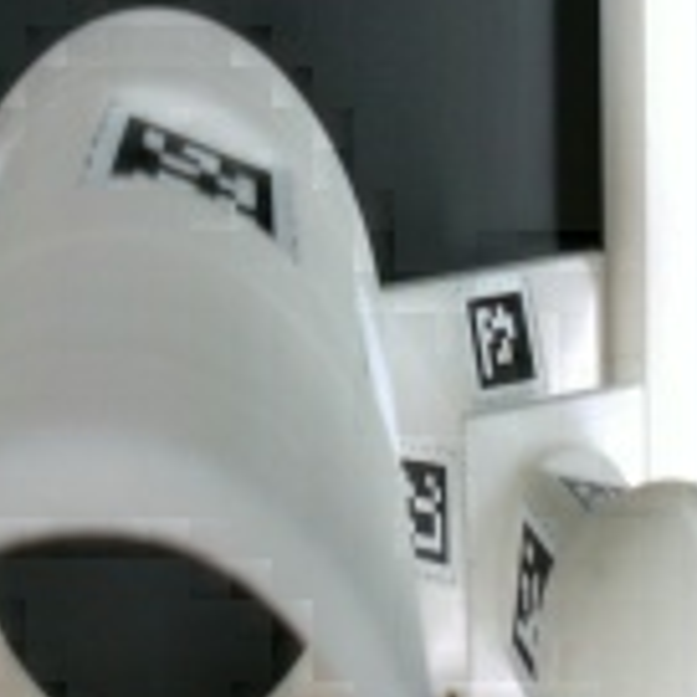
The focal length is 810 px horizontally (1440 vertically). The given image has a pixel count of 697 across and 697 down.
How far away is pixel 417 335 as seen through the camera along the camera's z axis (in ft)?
0.911

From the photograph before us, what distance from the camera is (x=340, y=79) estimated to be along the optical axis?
278 mm

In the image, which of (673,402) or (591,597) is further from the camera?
(673,402)

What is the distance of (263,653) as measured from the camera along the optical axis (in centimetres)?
29.2

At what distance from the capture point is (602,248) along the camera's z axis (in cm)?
29.9

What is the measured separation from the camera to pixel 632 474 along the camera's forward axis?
24.1 cm

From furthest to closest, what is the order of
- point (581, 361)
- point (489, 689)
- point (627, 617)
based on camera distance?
point (581, 361), point (489, 689), point (627, 617)

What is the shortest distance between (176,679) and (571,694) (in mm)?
158

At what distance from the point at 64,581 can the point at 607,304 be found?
0.198m

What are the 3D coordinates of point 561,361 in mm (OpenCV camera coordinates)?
(75, 3, 282)

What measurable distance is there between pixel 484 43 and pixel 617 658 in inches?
6.00

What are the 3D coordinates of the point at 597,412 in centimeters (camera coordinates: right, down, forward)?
(7.3, 1.1, 23.7)

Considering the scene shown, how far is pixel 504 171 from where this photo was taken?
291mm

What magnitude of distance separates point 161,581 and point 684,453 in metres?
0.184

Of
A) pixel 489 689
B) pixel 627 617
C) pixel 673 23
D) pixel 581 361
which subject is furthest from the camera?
pixel 581 361

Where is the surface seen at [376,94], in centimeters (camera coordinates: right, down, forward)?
(1.0, -5.0, 28.0)

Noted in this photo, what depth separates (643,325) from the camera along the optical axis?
27.5 cm

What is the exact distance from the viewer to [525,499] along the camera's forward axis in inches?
8.88

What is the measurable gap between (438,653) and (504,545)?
2.46 inches

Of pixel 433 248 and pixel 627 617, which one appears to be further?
pixel 433 248

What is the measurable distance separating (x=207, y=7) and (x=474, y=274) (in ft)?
0.345

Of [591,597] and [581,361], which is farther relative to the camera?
[581,361]

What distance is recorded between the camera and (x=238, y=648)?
290 mm
